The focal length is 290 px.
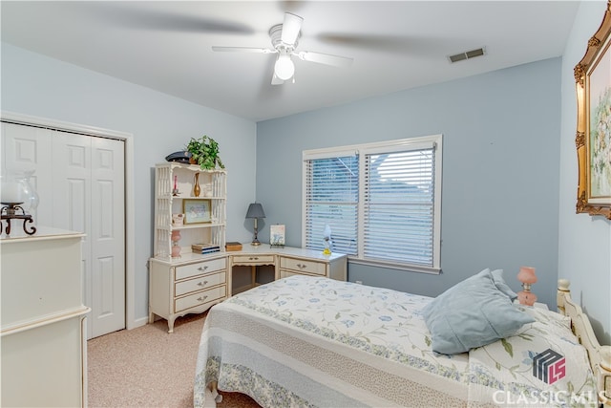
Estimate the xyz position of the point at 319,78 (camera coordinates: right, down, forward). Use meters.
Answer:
(0.14, -1.27, 2.90)

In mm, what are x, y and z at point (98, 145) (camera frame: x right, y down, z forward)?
(-2068, -583, 2863)

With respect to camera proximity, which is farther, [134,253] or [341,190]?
[341,190]

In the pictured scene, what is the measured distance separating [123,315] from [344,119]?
134 inches

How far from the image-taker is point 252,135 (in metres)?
4.46

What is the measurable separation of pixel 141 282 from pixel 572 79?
14.0 feet

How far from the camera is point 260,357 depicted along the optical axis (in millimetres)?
1748

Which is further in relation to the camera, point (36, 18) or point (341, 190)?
point (341, 190)

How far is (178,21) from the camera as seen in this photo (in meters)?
1.98

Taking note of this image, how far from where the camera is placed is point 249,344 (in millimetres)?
1800

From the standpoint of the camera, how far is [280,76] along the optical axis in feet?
6.68

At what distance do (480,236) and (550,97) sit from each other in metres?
1.34

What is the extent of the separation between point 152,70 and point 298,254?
2463 mm

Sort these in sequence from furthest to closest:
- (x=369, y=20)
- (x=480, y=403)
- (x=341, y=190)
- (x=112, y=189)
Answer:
(x=341, y=190)
(x=112, y=189)
(x=369, y=20)
(x=480, y=403)

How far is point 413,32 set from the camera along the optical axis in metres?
2.09

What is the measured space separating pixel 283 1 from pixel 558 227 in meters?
2.80

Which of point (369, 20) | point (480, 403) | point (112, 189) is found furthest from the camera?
point (112, 189)

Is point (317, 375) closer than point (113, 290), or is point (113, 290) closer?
point (317, 375)

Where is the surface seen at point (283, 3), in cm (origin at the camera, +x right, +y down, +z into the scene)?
(-14, -125, 178)

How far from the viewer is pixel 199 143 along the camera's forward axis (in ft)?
11.1

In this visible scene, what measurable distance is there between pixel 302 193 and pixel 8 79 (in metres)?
3.04

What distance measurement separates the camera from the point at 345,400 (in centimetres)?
143

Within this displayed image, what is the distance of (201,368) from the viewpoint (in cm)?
185
